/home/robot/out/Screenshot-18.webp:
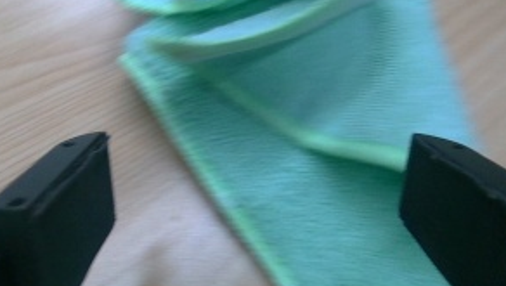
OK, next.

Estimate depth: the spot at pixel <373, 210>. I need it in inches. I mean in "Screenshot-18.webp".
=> 5.3 in
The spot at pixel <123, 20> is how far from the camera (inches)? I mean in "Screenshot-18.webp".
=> 7.3 in
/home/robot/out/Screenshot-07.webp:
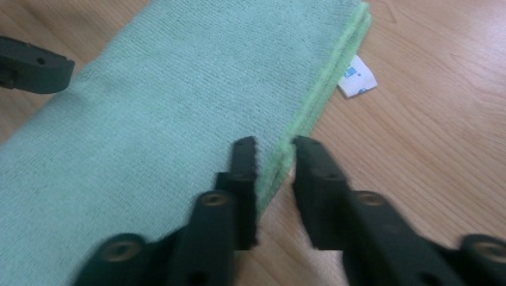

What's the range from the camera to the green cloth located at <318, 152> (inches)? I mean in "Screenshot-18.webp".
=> 5.8 in
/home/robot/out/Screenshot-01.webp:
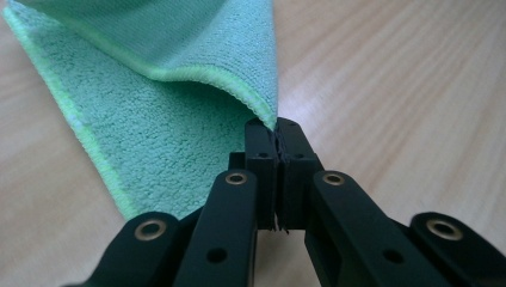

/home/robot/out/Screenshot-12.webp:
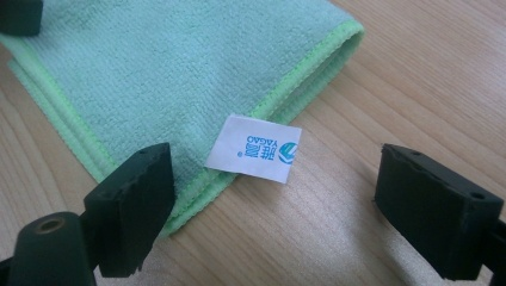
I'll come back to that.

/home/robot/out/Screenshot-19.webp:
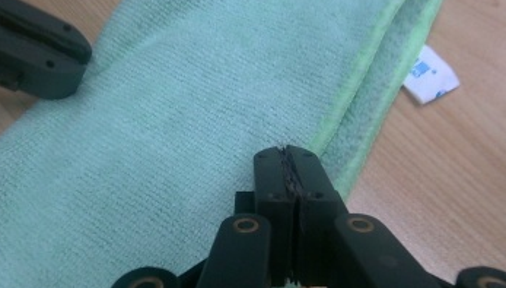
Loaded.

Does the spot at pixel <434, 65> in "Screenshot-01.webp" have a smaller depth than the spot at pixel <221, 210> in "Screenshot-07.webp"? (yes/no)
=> no
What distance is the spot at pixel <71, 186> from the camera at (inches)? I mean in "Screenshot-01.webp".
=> 4.3 in
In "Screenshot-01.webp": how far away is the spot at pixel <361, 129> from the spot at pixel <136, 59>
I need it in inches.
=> 4.9 in
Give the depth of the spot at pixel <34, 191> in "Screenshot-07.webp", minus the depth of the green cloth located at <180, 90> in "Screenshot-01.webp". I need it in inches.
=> -1.1 in
